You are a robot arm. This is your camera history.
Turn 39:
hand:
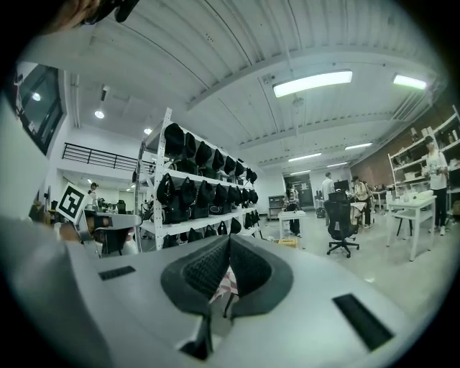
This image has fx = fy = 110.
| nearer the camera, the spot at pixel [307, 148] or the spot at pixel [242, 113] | the spot at pixel [242, 113] |
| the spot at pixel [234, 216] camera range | 1.4 meters |
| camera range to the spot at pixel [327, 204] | 1.6 meters |
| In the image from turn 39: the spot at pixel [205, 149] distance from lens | 1.0 meters |
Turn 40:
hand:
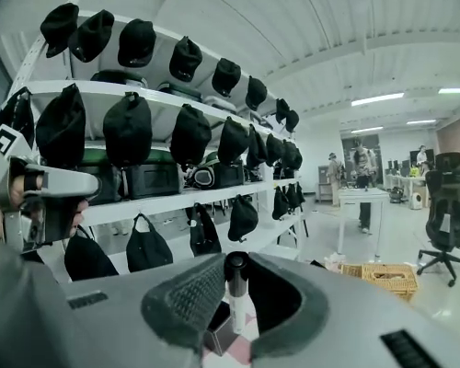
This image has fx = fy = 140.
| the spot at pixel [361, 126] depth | 3.0 meters |
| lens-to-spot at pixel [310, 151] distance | 4.0 meters |
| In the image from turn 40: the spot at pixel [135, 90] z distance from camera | 0.4 meters |
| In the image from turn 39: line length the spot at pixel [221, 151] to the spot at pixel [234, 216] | 0.9 meters |
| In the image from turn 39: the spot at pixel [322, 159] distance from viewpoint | 3.8 meters |
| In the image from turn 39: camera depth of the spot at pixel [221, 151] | 1.4 meters |
